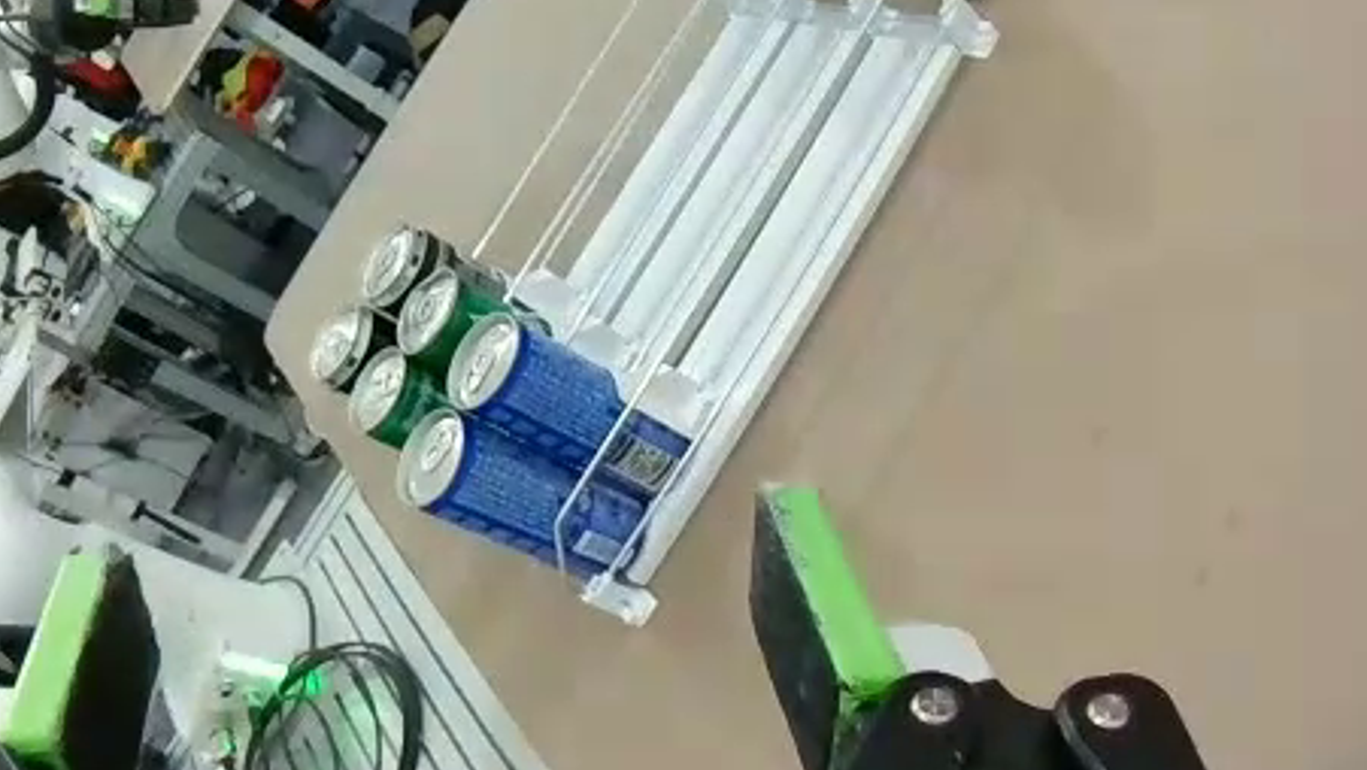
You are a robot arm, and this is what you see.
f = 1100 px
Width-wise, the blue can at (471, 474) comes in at 1.9 inches.
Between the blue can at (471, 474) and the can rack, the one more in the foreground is the blue can.
